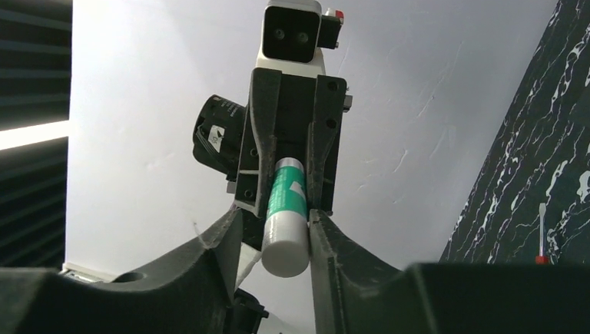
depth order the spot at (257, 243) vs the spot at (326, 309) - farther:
The spot at (257, 243).
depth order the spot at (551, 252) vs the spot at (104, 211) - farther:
The spot at (104, 211).
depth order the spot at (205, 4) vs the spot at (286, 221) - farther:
The spot at (205, 4).
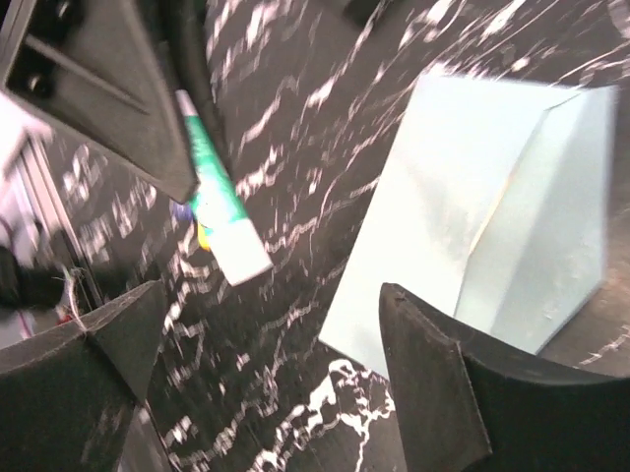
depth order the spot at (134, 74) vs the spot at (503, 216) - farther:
The spot at (503, 216).
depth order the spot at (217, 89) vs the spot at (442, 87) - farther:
The spot at (217, 89).
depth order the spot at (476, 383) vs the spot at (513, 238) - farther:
The spot at (513, 238).
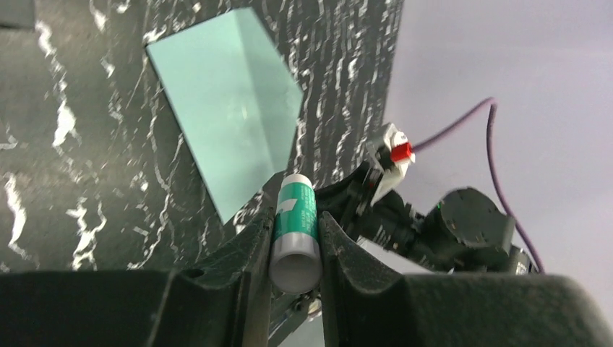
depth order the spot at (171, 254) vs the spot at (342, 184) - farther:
The spot at (342, 184).
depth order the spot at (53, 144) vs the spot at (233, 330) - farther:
The spot at (53, 144).
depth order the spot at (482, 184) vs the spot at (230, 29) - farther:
The spot at (482, 184).
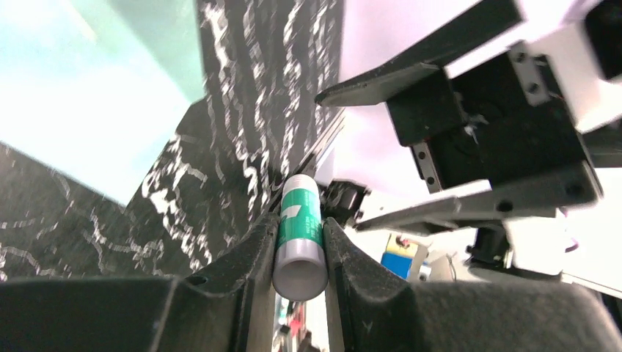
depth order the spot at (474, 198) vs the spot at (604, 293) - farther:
The spot at (604, 293).
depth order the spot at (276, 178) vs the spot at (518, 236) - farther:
The spot at (276, 178).
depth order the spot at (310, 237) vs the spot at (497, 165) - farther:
The spot at (497, 165).
